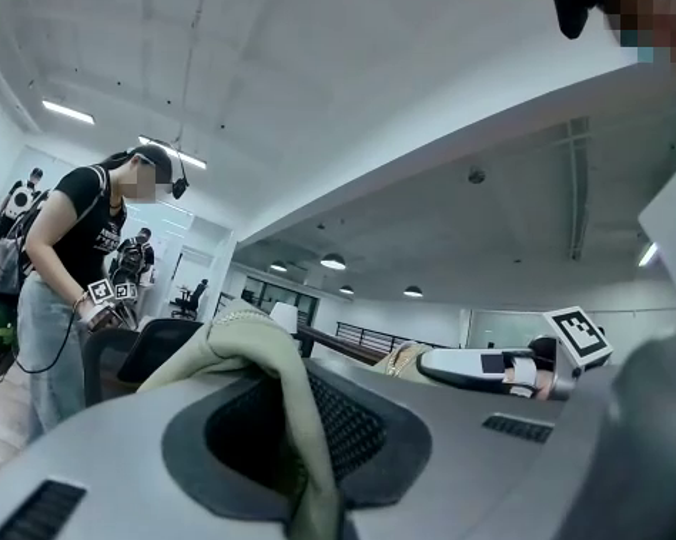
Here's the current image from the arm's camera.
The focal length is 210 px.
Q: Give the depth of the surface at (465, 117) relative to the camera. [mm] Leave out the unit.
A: 957
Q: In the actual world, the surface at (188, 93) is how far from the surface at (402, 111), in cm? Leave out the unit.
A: 322.4
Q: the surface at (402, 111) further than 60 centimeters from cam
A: Yes
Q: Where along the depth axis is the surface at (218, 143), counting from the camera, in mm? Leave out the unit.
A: 3281
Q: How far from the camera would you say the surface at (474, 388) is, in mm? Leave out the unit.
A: 164
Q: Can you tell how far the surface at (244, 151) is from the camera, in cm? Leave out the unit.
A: 350.5
